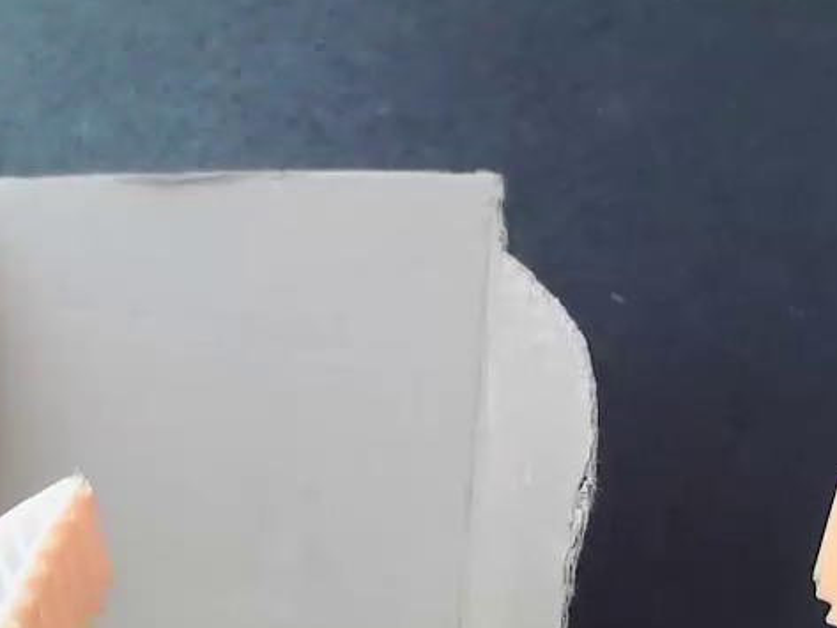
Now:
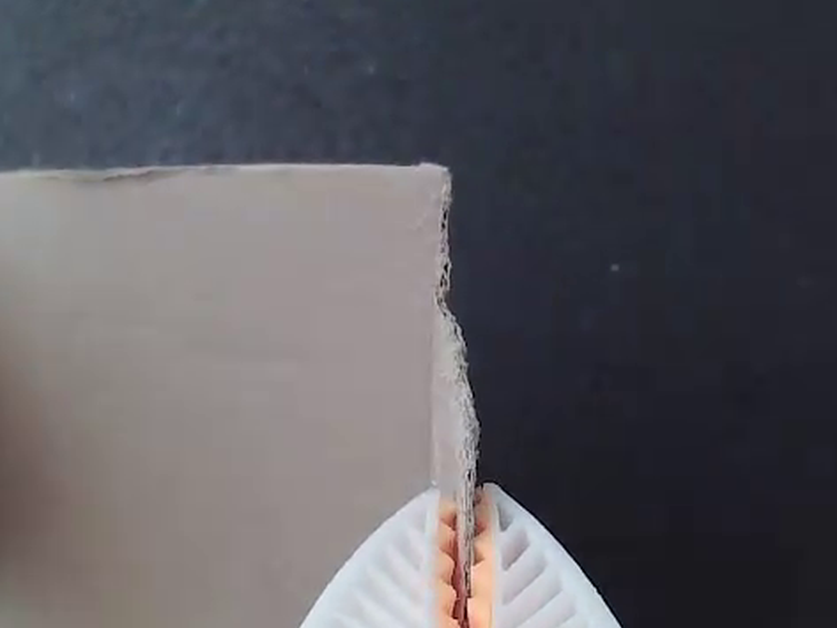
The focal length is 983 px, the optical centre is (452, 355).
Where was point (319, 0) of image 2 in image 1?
[332, 44]
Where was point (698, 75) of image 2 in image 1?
[693, 117]
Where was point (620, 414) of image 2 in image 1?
[619, 432]
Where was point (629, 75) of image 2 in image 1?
[628, 117]
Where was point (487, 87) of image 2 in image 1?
[493, 127]
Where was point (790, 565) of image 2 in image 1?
[784, 572]
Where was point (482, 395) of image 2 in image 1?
hidden
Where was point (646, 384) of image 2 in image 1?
[645, 403]
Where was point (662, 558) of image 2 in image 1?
[661, 567]
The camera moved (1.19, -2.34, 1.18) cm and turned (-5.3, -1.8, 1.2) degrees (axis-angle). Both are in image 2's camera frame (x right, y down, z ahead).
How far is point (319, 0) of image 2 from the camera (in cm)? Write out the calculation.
Match in image 1: (332, 44)
Lens distortion: too large to triangulate
Estimated depth ≈ 37.2 cm
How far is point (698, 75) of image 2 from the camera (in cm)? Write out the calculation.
Match in image 1: (693, 117)
Lens distortion: too large to triangulate
Estimated depth ≈ 31.3 cm
